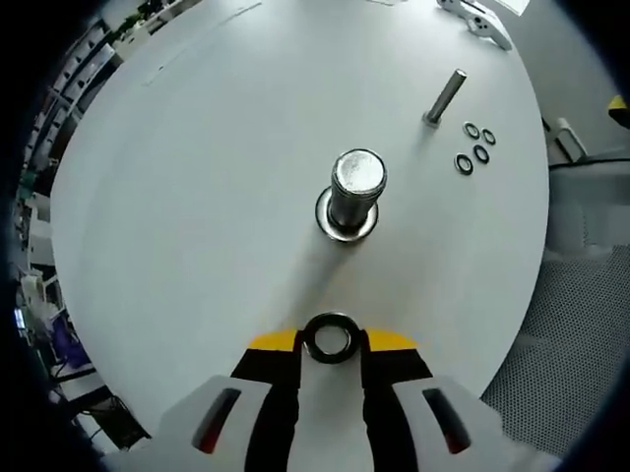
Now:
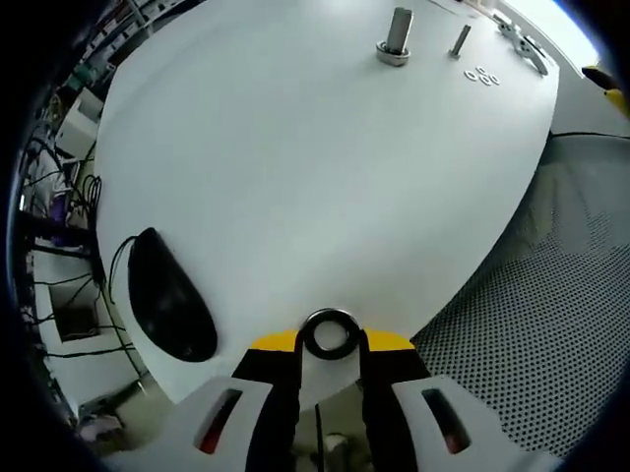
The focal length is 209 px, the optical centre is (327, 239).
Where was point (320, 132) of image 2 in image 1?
[306, 397]
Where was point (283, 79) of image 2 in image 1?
[221, 323]
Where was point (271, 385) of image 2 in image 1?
on the gripper
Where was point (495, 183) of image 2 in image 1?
[492, 343]
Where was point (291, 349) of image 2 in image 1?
on the gripper
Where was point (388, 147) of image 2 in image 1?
hidden
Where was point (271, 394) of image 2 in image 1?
on the gripper
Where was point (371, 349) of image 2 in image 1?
on the gripper
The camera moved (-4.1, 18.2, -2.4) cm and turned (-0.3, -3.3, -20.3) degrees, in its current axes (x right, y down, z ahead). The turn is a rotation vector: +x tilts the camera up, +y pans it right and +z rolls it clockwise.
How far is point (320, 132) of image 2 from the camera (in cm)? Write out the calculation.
In image 1: (306, 397)
Lens distortion: too large to triangulate
Depth by eye ≈ 14.3 cm
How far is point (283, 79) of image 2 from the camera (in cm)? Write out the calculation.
In image 1: (221, 323)
Lens distortion: too large to triangulate
Depth by eye ≈ 15.2 cm
